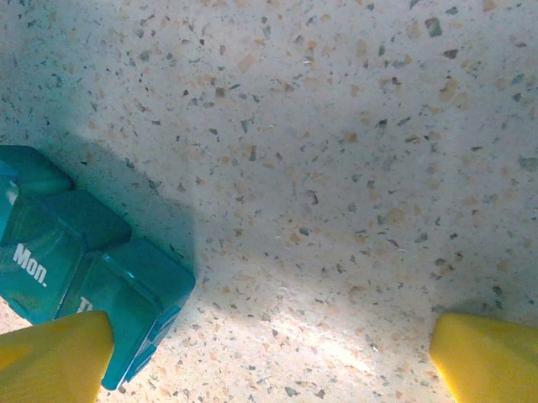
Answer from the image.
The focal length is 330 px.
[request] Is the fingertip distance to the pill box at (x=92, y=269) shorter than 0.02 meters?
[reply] no
